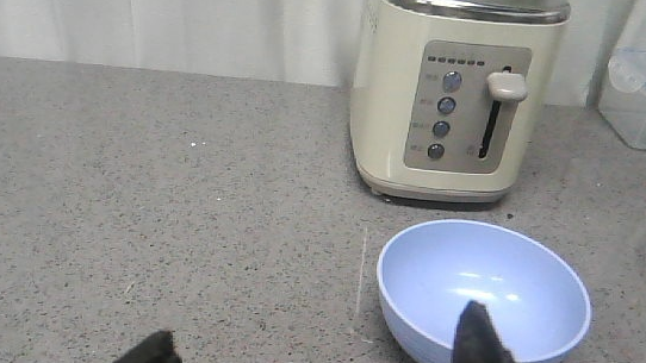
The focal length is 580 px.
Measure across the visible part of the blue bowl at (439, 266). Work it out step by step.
True span ≈ 13.1 cm
Edge pixels: (380, 300), (587, 295)
Apparent span = sqrt((587 - 380)^2 + (300 - 295)^2) = 207 px
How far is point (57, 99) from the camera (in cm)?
64.1
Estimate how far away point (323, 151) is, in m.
0.600
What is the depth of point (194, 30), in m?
0.699
